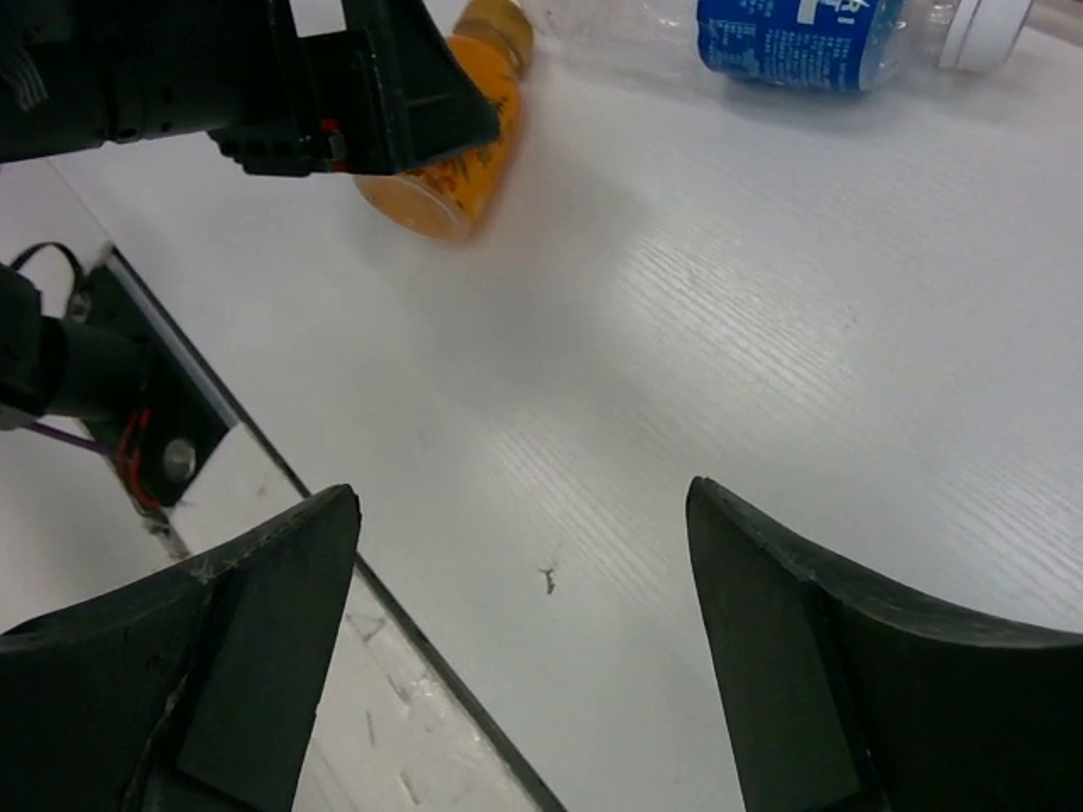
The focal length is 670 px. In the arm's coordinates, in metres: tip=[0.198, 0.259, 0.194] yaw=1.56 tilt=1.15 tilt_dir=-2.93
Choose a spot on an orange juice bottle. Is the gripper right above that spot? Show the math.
Orange juice bottle: pixel (442, 198)
Spot straight below the gripper: (698, 527)
Gap right in the image ~ -0.096 m
Gap up in the image ~ 0.152 m
Image right, in the arm's axes = (cos(yaw), sin(yaw)) = (cos(1.56), sin(1.56)) = (0.011, 1.000)
Image up, in the arm's axes = (-sin(yaw), cos(yaw)) = (-1.000, 0.011)
Move = gap right * image right + gap up * image up = -0.096 * (0.011, 1.000) + 0.152 * (-1.000, 0.011) = (-0.153, -0.094) m
New position = tip + move = (0.198, 0.259) + (-0.153, -0.094) = (0.045, 0.165) m
Length of the move = sqrt((-0.153)**2 + (-0.094)**2) = 0.180 m
Lined up (within 0.02 m)? 0.180 >= 0.02, so no
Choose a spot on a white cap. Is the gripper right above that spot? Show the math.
White cap: pixel (984, 32)
Spot straight below the gripper: (698, 527)
Gap right in the image ~ 0.124 m
Gap up in the image ~ 0.166 m
Image right, in the arm's axes = (cos(yaw), sin(yaw)) = (cos(1.56), sin(1.56)) = (0.011, 1.000)
Image up, in the arm's axes = (-sin(yaw), cos(yaw)) = (-1.000, 0.011)
Move = gap right * image right + gap up * image up = 0.124 * (0.011, 1.000) + 0.166 * (-1.000, 0.011) = (-0.165, 0.126) m
New position = tip + move = (0.198, 0.259) + (-0.165, 0.126) = (0.033, 0.385) m
Length of the move = sqrt((-0.165)**2 + 0.126**2) = 0.208 m
Lined up (within 0.02 m)? 0.208 >= 0.02, so no
